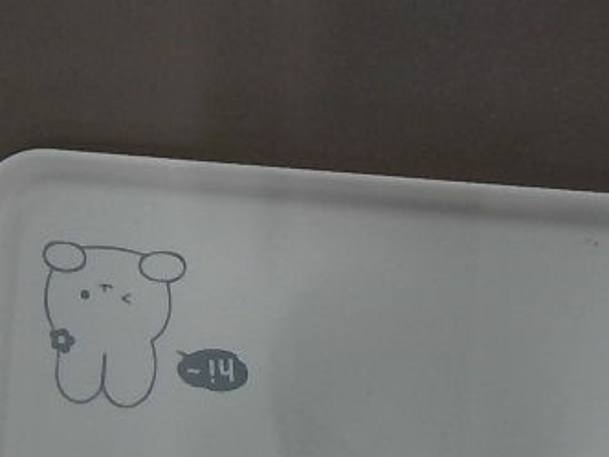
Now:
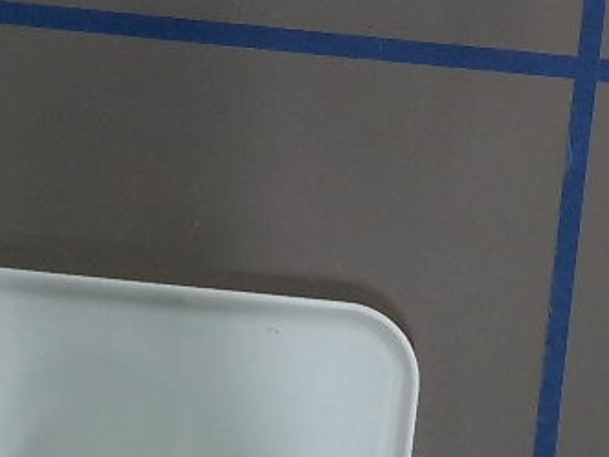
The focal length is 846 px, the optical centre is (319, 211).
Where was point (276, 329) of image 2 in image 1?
[596, 239]
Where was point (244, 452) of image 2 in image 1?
[560, 392]
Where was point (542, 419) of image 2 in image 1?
out of view
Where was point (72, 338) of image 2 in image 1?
[349, 253]
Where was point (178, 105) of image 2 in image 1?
out of view
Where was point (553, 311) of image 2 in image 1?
out of view
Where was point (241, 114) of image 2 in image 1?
out of view
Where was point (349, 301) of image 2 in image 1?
out of view
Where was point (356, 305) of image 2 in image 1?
out of view
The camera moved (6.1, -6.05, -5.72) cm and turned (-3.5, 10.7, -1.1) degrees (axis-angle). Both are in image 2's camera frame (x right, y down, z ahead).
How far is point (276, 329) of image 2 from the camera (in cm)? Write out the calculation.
In image 1: (596, 239)
Lens distortion: small
With the camera's turn undone = (596, 239) rotated by (3.5, -10.7, 1.1) degrees = (429, 191)
Shift in x = 429 - 276 = 153 px
Pixels from centre = 429 - 319 = 110 px
Depth = (focal length * move right - pixels from centre * move ahead) / shift = (846 * 6.1 - 110 * (-5.72)) / 153 = (5160.6 - (-629.2)) / 153 = 5789.8 / 153 = 37.8 cm
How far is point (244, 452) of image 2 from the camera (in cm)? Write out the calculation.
In image 1: (560, 392)
Lens distortion: small
With the camera's turn undone = (560, 392) rotated by (3.5, -10.7, 1.1) degrees = (391, 336)
Shift in x = 391 - 244 = 147 px
Pixels from centre = 391 - 319 = 72 px
Depth = (focal length * move right - pixels from centre * move ahead) / shift = (846 * 6.1 - 72 * (-5.72)) / 147 = (5160.6 - (-411.84)) / 147 = 5572.44 / 147 = 37.9 cm
